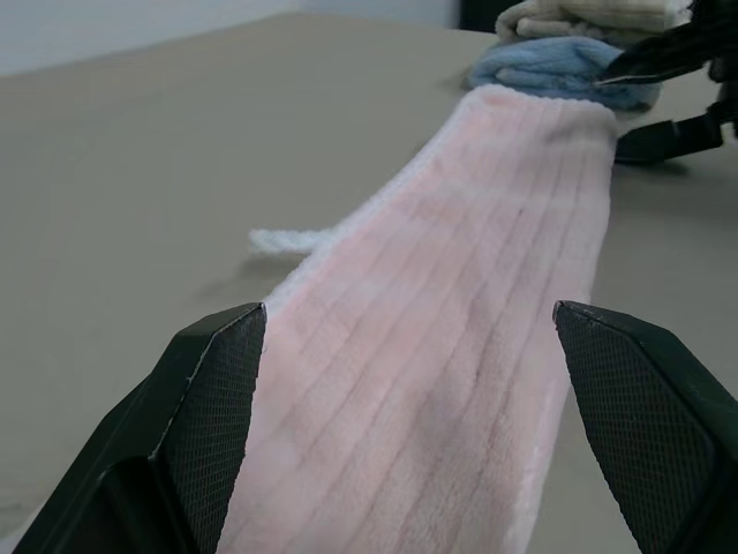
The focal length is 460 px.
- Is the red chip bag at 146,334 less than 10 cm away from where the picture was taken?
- not in frame
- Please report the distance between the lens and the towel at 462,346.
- 16.9 cm
